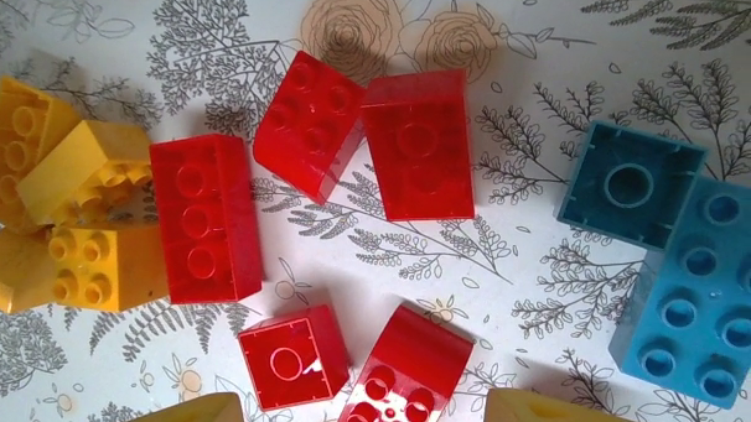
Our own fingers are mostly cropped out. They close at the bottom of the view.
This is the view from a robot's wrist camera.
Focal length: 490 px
Please report the left/right offset of the orange-yellow brick at x=91, y=172 from the gripper.
a. 4 inches to the right
b. 4 inches to the left

b

How much should the hand move up or down, in its own frame, to line up with the blue lego at x=631, y=185?
a. 1 inch down
b. 1 inch up

b

Say how far the tool tip is from the red lego at x=410, y=374.
a. 2 inches
b. 3 inches

b

Distance the end effector must still advance to draw level with the orange-yellow brick at x=91, y=172?
a. 4 inches
b. 2 inches

a

If I'm looking through this camera, how far away is the blue lego at x=631, y=185?
a. 3 inches
b. 6 inches

b

